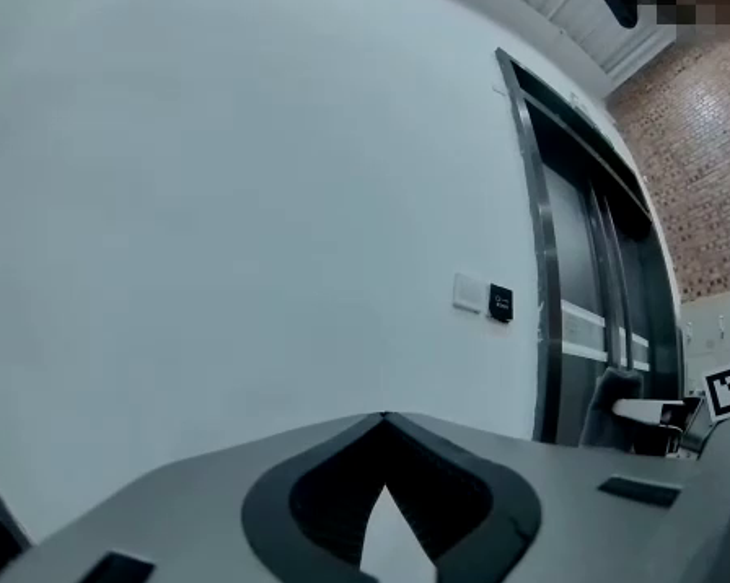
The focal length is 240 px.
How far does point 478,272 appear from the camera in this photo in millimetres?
421

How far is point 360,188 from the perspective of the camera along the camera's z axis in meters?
0.39

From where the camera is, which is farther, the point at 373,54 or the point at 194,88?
the point at 373,54

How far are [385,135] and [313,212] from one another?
225 millimetres

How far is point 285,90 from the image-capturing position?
0.40 metres

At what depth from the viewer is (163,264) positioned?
11.73 inches

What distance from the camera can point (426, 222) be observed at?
414mm

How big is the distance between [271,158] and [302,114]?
0.12m

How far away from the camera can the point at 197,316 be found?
30.2cm

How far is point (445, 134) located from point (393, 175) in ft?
0.64

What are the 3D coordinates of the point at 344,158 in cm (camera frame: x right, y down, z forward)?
(-3.9, -23.1, 39.7)

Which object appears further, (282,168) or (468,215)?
(468,215)

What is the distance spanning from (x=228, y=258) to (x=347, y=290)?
0.17 metres

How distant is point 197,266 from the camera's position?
0.31 m

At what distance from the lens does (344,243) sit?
37.1 cm

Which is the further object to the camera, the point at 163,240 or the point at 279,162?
the point at 279,162

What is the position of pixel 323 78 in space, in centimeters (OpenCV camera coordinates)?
(-9.8, -44.9, 42.3)

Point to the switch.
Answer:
[468,293]
